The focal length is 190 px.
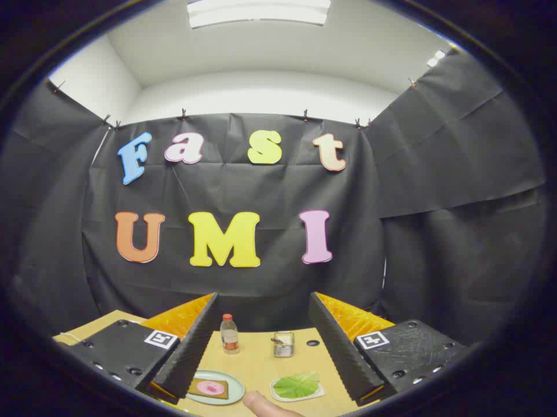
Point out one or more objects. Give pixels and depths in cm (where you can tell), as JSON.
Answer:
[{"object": "pale round plate", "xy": [237, 393]}, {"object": "wooden table", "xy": [258, 362]}, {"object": "green leaf", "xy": [296, 384]}, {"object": "small metal toaster", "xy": [284, 343], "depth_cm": 49.8}, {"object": "white cable", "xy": [72, 336]}, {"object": "red cap", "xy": [228, 317], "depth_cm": 50.5}]

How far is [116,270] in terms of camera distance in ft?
2.22

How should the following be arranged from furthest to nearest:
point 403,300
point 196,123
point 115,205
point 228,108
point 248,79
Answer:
point 248,79
point 228,108
point 196,123
point 115,205
point 403,300

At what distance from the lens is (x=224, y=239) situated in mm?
880

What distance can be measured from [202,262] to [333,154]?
3.362 ft

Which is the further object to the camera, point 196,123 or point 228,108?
point 228,108

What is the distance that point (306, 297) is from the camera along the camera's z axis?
860mm

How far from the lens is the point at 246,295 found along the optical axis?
0.82 m

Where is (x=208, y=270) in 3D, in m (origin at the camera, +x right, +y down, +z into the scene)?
(-0.346, 0.354, 0.832)

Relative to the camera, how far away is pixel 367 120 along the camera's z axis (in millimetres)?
1226

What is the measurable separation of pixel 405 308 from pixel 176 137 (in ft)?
5.55

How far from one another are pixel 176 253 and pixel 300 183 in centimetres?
77.9

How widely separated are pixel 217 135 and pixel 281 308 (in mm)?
1174

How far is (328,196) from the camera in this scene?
0.99 metres

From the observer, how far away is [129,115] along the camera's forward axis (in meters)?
0.99

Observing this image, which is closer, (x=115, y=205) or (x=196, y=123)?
(x=115, y=205)

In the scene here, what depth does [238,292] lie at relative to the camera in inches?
32.34

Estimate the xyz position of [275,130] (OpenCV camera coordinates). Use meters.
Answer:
(-0.011, -0.565, 1.078)
